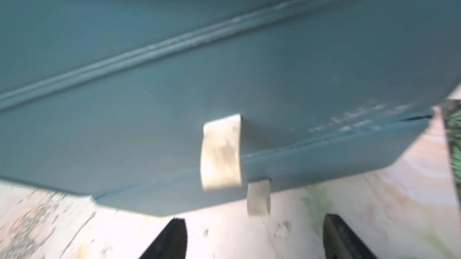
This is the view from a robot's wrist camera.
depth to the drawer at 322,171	147 mm
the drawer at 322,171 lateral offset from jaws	right: 49 mm
